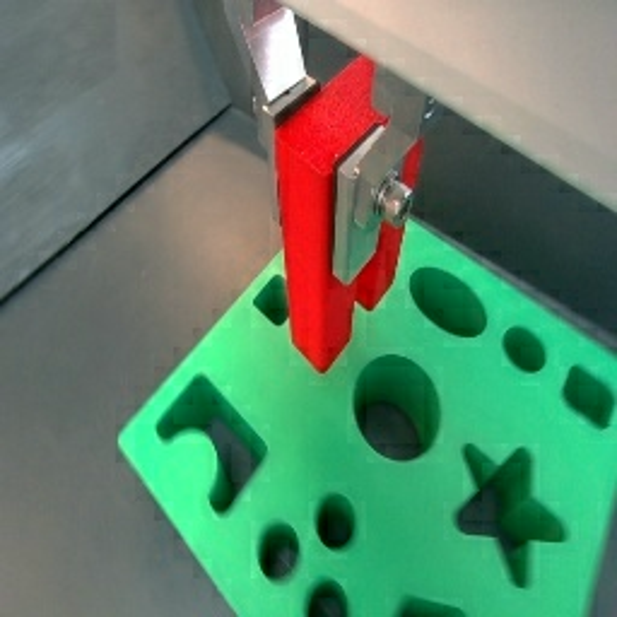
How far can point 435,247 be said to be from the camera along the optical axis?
0.927 ft

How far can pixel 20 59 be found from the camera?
1.106 feet

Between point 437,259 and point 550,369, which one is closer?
point 550,369

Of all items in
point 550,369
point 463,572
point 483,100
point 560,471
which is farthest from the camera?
point 550,369

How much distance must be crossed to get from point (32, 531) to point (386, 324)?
25.5cm

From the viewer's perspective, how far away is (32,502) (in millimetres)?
253

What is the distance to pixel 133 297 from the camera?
1.084ft

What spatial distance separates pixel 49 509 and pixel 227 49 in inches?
14.76

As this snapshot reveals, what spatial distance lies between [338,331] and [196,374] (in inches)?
4.08

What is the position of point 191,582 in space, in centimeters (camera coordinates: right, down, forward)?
(-6.8, 12.7, 23.0)

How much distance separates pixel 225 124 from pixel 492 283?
325mm

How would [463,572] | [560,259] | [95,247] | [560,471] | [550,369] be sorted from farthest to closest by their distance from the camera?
1. [95,247]
2. [560,259]
3. [550,369]
4. [560,471]
5. [463,572]

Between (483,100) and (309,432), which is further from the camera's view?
(309,432)

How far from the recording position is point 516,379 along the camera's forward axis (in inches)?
9.10

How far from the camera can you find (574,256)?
291 millimetres

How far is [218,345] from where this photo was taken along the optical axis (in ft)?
0.82

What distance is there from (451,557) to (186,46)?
44.7 centimetres

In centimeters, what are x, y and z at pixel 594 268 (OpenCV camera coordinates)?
(22.4, -2.3, 28.6)

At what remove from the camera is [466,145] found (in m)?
0.31

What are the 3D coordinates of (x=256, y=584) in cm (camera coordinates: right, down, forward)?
(-2.2, 10.2, 18.5)

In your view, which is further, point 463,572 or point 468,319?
point 468,319

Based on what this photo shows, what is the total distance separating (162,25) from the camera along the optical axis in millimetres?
409

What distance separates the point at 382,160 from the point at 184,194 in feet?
1.05
